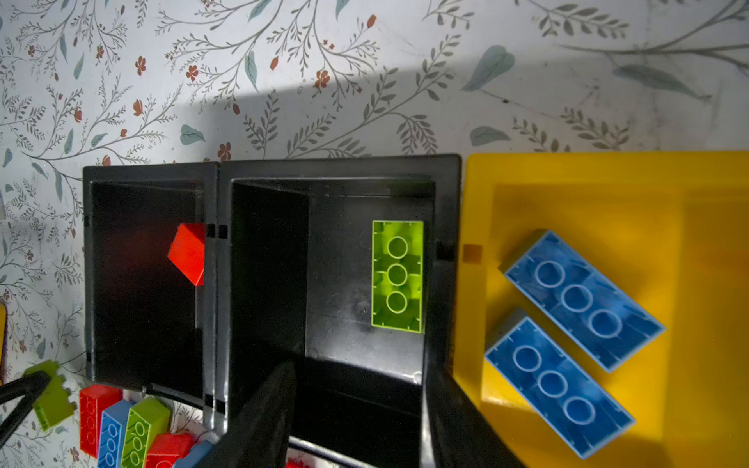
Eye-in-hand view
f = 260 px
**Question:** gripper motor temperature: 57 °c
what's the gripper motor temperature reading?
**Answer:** 57 °c

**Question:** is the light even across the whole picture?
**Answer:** no, the top is brighter and there's shadow over the lower part.

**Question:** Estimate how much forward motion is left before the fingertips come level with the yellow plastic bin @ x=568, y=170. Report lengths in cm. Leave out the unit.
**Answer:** 2.6

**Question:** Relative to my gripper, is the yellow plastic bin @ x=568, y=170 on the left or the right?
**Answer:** right

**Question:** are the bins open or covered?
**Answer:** they're open at the top, with no lids on.

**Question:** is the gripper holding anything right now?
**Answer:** no, there's nothing between its dark fingers that looks gripped.

